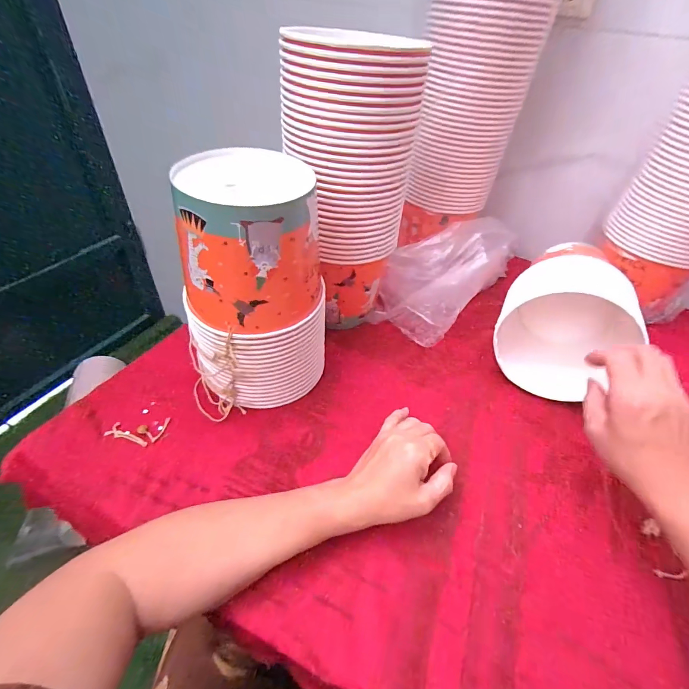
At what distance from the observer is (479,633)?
1.030ft

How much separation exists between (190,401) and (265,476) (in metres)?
0.148

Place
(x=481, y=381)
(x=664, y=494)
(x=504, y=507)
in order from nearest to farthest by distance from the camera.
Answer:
(x=664, y=494) < (x=504, y=507) < (x=481, y=381)

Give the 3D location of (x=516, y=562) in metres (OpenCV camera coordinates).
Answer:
(0.172, 0.218, 0.357)

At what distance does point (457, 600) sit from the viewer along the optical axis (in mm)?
328

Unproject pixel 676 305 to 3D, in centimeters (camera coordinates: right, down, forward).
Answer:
(59.6, -7.0, 64.2)

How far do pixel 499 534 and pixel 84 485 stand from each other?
1.426ft

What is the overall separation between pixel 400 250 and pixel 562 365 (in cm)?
30.2

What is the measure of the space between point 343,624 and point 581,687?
20.2 cm

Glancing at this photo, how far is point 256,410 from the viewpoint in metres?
0.460

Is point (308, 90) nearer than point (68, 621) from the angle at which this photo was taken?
No

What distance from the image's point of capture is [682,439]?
0.291 m

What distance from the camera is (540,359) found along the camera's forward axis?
0.489 m

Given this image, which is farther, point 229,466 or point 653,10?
point 653,10

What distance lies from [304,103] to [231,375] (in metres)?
0.327

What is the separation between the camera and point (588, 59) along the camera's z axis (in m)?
0.604

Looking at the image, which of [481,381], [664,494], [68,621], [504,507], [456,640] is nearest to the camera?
[68,621]

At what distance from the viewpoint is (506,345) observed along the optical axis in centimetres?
50.1

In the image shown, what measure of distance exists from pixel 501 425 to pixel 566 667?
0.776 feet

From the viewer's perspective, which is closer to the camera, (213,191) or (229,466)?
(213,191)

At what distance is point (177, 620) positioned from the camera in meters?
0.277

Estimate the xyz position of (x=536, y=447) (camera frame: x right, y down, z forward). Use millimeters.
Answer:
(242, 130, 450)

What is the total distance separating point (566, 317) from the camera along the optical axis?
0.464 meters
